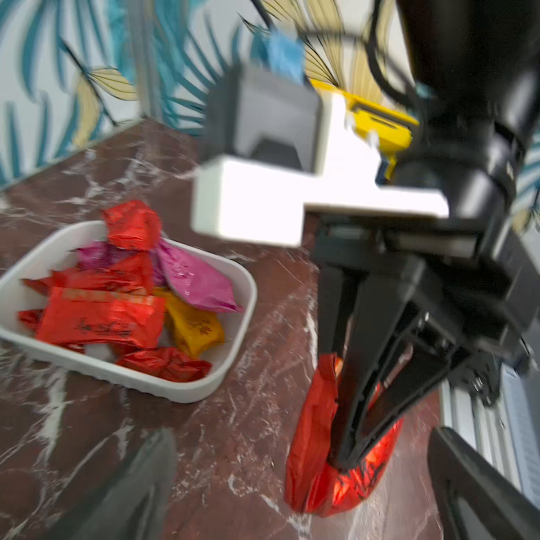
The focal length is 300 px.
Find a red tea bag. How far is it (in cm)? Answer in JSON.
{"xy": [83, 316], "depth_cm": 30.0}
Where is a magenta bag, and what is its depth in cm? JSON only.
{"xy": [200, 285], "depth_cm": 35.9}
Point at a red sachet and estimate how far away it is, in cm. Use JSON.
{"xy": [323, 492], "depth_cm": 12.3}
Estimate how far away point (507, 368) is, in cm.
45.7
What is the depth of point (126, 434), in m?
0.299
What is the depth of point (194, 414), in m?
0.324
